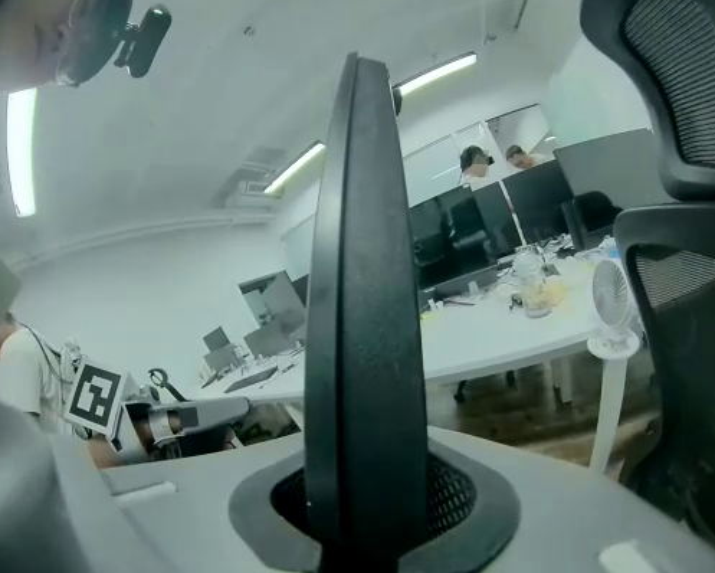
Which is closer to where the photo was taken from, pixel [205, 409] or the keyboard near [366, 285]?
The keyboard near [366, 285], I think.

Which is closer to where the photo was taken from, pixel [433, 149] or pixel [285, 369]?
Pixel [285, 369], I think.

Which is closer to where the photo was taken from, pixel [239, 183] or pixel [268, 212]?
Pixel [239, 183], I think.

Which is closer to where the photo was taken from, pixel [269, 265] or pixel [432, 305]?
Pixel [432, 305], I think.

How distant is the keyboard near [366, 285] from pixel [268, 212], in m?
Approximately 4.54m.

